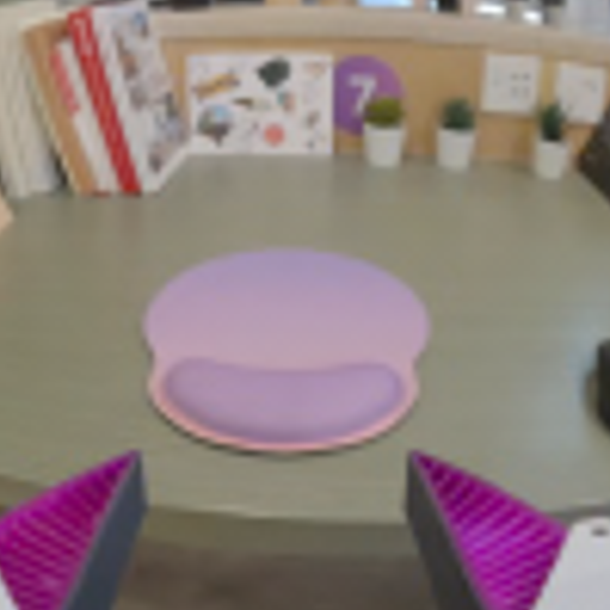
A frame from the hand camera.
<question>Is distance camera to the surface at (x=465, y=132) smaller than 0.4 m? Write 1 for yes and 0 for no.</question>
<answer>0</answer>
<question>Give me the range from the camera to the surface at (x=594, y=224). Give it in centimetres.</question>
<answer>I'd say 60.3 cm.</answer>
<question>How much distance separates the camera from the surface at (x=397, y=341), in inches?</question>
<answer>Estimated at 16.4 in.</answer>
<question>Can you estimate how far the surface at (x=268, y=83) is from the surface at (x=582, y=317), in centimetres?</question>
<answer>53.3 cm</answer>
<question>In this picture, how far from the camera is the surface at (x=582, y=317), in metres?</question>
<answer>0.446 m or so.</answer>
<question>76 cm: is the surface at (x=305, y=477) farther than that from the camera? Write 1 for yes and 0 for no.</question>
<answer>0</answer>
